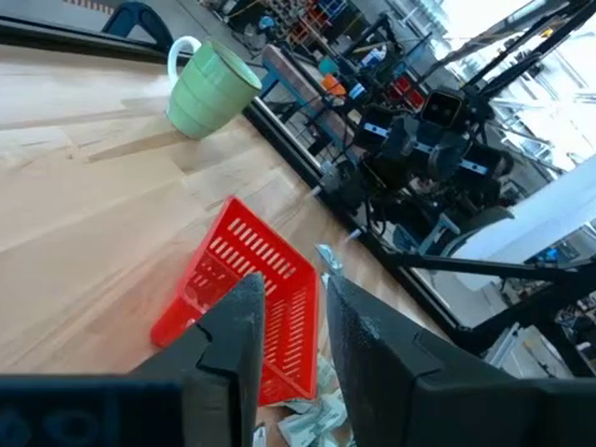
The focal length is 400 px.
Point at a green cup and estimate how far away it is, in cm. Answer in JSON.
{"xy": [217, 85], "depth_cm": 46.6}
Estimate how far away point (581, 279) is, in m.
0.660
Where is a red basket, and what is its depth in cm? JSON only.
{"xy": [242, 248], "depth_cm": 38.0}
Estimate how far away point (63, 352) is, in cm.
22.2
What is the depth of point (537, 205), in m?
3.227
